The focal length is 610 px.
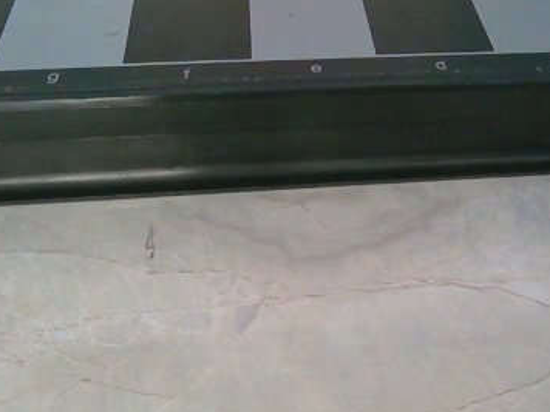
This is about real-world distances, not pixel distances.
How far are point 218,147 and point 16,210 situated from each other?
0.071 m

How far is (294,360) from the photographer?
0.556 feet

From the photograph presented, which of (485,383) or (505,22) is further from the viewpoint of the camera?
(505,22)

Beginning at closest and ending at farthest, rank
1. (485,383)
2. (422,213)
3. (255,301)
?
(485,383) < (255,301) < (422,213)

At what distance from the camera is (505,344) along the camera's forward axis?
0.554 ft

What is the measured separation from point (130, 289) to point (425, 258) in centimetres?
9.2

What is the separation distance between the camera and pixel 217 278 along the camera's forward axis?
0.189 metres

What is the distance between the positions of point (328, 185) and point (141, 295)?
73 millimetres

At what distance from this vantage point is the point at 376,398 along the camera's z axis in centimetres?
16.0

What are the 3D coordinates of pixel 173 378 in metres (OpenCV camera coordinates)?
(-0.027, 0.047, 0.167)

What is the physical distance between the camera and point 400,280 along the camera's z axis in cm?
18.6

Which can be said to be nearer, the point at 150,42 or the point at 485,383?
the point at 485,383

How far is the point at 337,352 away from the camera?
17.0cm

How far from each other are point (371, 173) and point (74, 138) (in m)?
0.097

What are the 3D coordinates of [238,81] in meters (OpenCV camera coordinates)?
(-0.011, -0.038, 0.189)

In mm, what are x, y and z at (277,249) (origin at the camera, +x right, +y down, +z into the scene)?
(1, 14, 196)

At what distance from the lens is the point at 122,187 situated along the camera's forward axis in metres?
0.211

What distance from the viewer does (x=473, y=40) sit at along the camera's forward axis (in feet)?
0.654

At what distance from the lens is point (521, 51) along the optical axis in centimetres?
19.5

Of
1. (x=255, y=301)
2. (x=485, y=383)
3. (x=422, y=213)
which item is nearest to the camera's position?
(x=485, y=383)

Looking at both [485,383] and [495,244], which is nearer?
[485,383]

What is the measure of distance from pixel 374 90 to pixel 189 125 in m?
0.058

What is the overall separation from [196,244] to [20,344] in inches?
2.27
